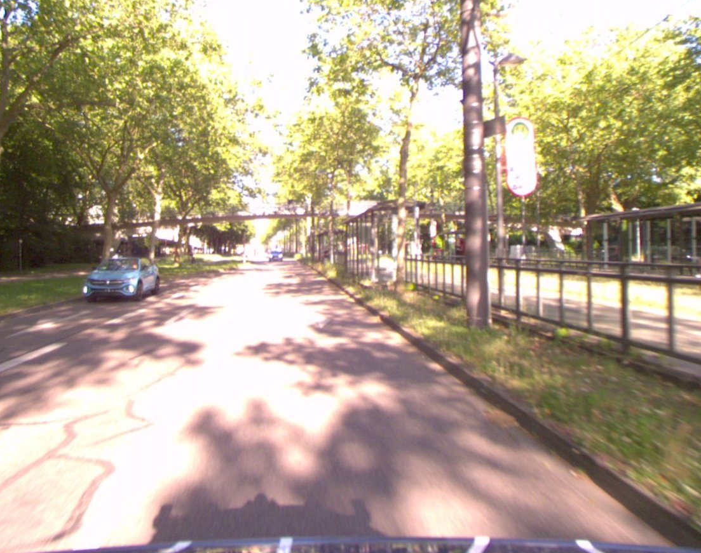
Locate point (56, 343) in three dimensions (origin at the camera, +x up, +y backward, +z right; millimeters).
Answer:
(-1313, -10791, -5764)

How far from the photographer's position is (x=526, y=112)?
98.3 ft

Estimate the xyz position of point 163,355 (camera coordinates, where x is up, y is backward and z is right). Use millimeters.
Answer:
(-1297, -9278, -3118)

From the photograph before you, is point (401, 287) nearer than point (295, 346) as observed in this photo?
No

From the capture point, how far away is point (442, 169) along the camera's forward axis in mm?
45434

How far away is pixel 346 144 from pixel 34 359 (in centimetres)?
2145

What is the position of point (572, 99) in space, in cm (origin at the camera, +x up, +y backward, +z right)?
(908, -3054, 1112)

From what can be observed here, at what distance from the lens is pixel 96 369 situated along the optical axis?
324 inches

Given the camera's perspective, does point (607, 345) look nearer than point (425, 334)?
Yes

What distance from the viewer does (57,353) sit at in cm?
966

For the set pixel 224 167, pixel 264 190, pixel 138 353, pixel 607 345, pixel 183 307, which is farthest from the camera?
pixel 264 190

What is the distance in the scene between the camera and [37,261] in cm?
4424

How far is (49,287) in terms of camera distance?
69.2 ft

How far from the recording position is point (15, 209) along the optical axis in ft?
114

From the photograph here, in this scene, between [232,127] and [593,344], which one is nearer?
[593,344]

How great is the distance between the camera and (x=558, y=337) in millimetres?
8064

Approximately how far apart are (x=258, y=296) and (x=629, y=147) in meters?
21.2

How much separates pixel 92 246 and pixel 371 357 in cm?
5268

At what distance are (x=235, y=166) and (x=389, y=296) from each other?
27695 millimetres

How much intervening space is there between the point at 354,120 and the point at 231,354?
61.9ft

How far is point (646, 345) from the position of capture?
7.55 meters

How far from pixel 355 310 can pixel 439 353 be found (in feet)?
23.7

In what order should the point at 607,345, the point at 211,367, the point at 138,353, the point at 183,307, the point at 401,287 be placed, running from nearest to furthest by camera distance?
the point at 607,345, the point at 211,367, the point at 138,353, the point at 401,287, the point at 183,307
